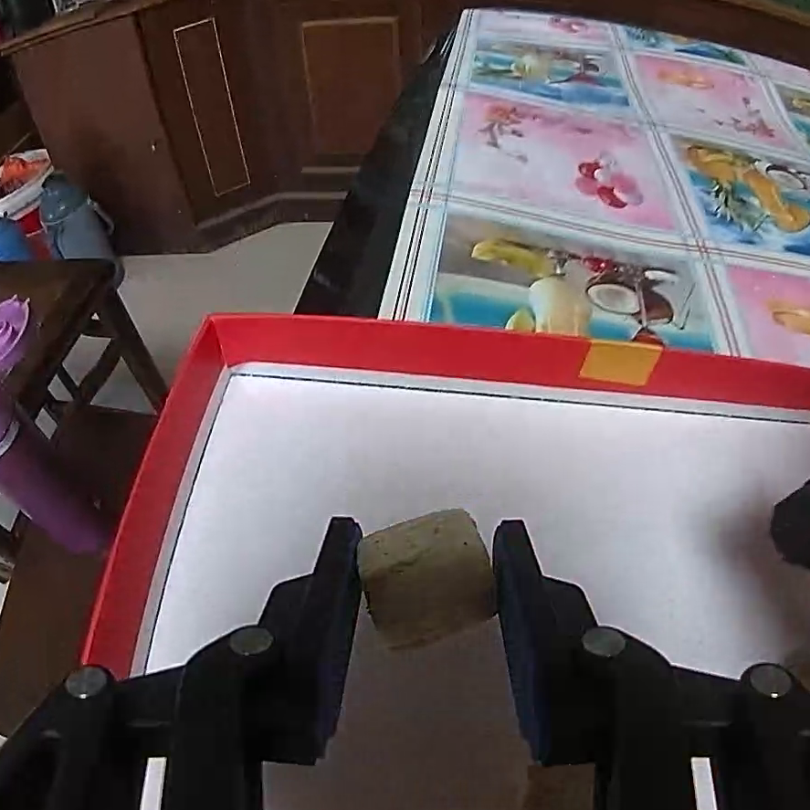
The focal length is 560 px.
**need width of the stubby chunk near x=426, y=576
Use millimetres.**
Roughly 25 millimeters.

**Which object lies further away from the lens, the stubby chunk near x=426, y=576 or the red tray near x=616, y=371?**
My answer is the red tray.

